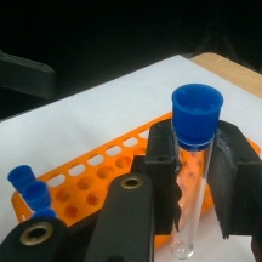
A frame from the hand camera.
pixel (45, 203) z distance from camera (cm): 18.3
pixel (151, 170)–pixel (127, 114) distance (cm): 36.0
direct distance pixel (243, 55)–pixel (20, 74) (cm): 153.2
3D dist pixel (86, 10) to pixel (192, 99) (cm): 111.0
pixel (127, 114) depth estimate (cm): 43.3
range to pixel (20, 74) (cm): 20.9
distance camera to pixel (243, 55) (cm): 148.4
front-most of pixel (86, 10), pixel (151, 170): pixel (151, 170)
